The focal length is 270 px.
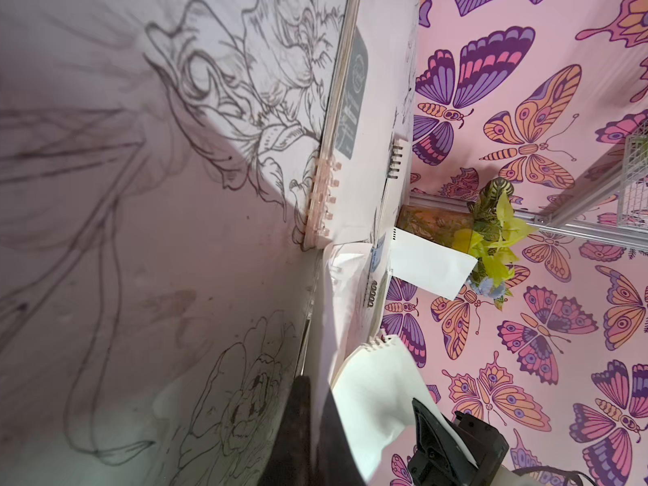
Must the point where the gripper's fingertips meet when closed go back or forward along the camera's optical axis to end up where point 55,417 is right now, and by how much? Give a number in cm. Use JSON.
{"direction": "back", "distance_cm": 3.5}

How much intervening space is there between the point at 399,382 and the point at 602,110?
53.0cm

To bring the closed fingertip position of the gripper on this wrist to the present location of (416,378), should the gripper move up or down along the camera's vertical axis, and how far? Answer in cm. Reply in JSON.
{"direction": "down", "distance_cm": 9.8}

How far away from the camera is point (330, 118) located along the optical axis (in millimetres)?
167

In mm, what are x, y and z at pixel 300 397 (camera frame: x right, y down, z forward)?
(-7, 43, 81)

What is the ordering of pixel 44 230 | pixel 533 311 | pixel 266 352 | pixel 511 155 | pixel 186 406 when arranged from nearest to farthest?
pixel 44 230 < pixel 186 406 < pixel 266 352 < pixel 511 155 < pixel 533 311

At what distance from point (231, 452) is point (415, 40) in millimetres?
476

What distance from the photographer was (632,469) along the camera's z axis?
2.201 ft

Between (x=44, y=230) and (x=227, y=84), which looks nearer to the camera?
(x=44, y=230)

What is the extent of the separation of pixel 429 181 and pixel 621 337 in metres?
0.596

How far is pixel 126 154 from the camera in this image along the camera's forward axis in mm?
63

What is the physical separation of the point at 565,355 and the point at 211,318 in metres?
0.960

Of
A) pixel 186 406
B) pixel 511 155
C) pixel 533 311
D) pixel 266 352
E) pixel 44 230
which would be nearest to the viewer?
pixel 44 230

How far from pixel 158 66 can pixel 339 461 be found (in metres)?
0.098

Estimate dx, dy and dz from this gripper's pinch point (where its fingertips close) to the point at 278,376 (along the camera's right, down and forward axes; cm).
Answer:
(-2.7, 3.5, 8.6)

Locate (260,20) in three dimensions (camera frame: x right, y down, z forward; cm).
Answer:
(-2.3, -7.4, 9.5)

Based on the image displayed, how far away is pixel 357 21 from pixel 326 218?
11.7 cm

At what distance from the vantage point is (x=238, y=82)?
9.2cm

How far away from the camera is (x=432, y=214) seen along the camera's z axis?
0.714 metres

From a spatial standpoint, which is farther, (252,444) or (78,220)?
(252,444)

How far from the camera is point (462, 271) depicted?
0.546 metres

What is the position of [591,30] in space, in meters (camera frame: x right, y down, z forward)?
(0.343, -0.257, 0.362)

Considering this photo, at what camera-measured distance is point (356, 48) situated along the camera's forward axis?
17.5cm

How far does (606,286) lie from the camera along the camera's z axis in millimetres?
754

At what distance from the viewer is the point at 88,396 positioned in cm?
6.7

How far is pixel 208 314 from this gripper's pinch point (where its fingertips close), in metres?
0.047

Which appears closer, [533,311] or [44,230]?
[44,230]
